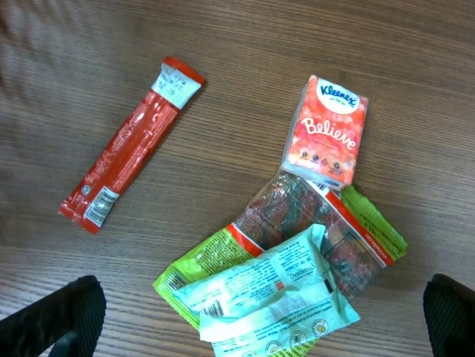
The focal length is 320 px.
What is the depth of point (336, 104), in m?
0.24
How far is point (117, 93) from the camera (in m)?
0.25
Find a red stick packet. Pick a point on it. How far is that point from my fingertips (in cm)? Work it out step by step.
Where the fingertips would meet: at (263, 293), depth ≈ 9.5 cm
Red stick packet: at (85, 207), depth ≈ 25.1 cm
Forward = object depth - fingertip depth = 25.1 - 9.5 = 15.6 cm
Right of the fingertips ≈ -14.1 cm
Down from the fingertips ≈ -1.2 cm
Straight-line distance = sqrt(forward^2 + right^2 + down^2) = sqrt(15.6^2 + (-14.1)^2 + (-1.2)^2) = 21.1 cm
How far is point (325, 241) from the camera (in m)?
0.26
